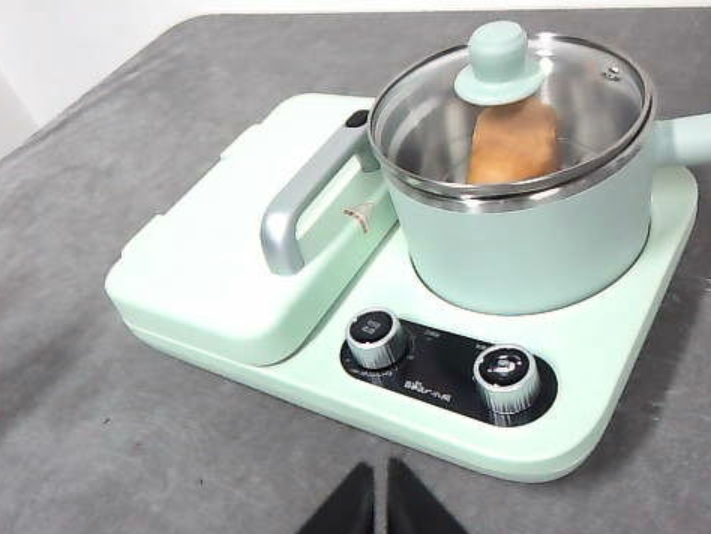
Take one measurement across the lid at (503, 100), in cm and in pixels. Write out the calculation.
True span ≈ 8.9 cm
Opposite edges: (472, 38), (547, 188)
Span in pixels = √((547 - 472)² + (188 - 38)²) = 168 px
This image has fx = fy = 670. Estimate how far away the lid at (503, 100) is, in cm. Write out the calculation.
Distance from the camera = focal length × true span / span in pixels = 670 × 8.9 / 168 = 35.5 cm
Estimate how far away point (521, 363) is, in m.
0.357
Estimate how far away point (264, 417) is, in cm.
47.5
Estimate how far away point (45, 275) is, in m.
0.671
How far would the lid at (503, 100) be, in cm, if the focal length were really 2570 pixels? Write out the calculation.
Distance from the camera = focal length × true span / span in pixels = 2570 × 8.9 / 168 = 136.1 cm
